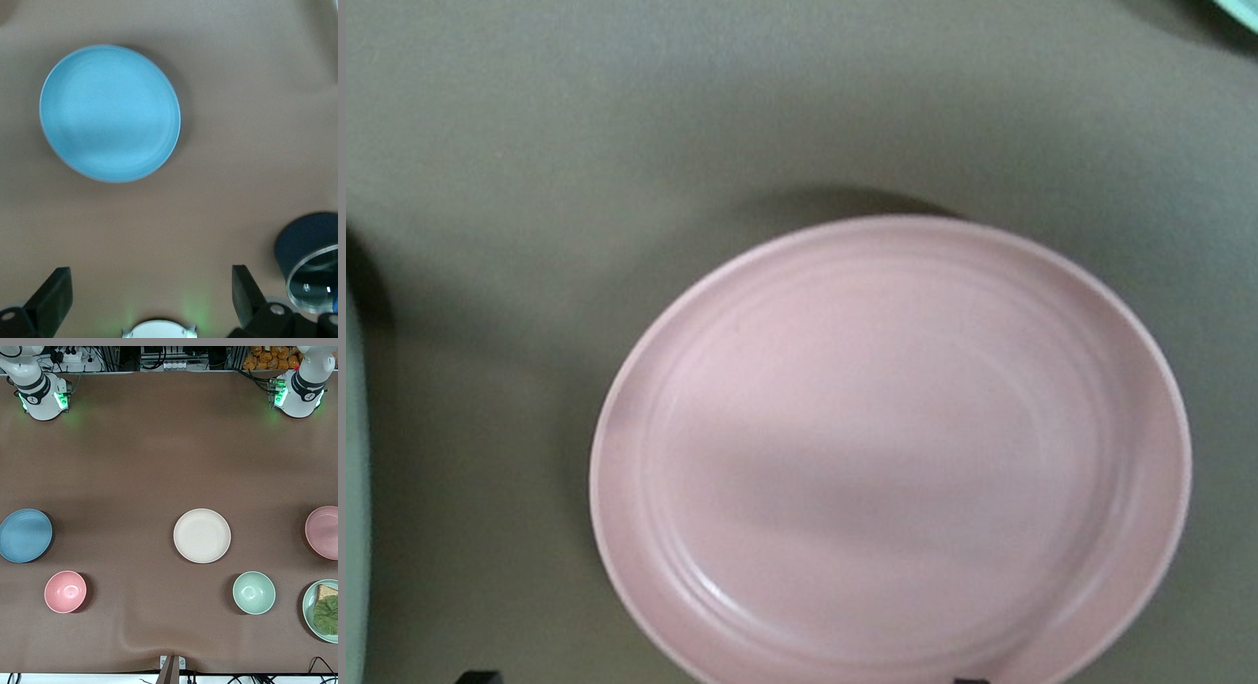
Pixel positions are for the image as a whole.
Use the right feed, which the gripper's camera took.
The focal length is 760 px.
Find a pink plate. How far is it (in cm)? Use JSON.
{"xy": [889, 467], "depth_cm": 27.3}
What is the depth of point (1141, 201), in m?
0.230
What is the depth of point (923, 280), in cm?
23.8
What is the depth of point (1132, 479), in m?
0.263
